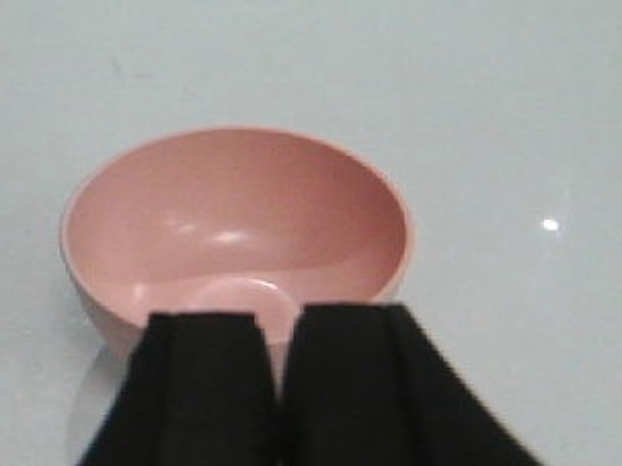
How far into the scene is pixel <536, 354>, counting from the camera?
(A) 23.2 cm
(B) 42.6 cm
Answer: (B)
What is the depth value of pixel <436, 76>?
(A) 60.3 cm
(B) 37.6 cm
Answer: (A)
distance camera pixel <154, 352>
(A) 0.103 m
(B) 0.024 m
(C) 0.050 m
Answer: (A)
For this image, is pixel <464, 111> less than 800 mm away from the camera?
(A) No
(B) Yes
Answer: (B)
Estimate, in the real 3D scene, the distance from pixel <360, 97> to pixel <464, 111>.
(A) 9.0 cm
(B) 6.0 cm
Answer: (B)
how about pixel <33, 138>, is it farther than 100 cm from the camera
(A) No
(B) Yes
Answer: (A)
